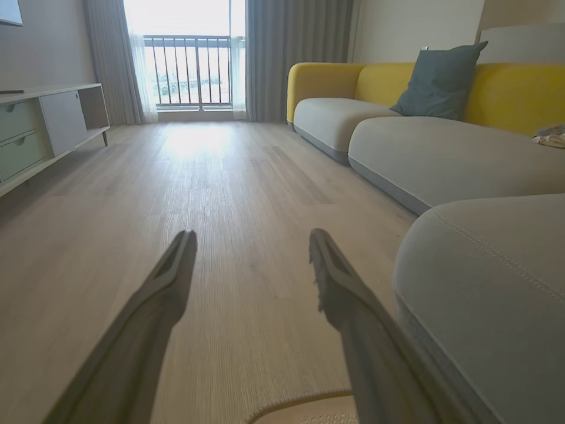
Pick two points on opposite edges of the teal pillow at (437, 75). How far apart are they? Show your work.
Real size: about 36.3 cm
Endpoints: (413, 67), (471, 87)
Apparent size = sqrt((471 - 413)^2 + (87 - 67)^2) = 61 px
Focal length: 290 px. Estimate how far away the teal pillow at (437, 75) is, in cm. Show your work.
Depth = focal length * real size / apparent size = 290 * 36.3 / 61 = 172.6 cm
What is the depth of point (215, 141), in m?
2.55
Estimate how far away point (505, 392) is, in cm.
42.1
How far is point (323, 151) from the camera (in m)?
2.21
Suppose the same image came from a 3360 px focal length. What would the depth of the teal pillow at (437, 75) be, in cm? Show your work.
Depth = focal length * real size / apparent size = 3360 * 36.3 / 61 = 1999.5 cm
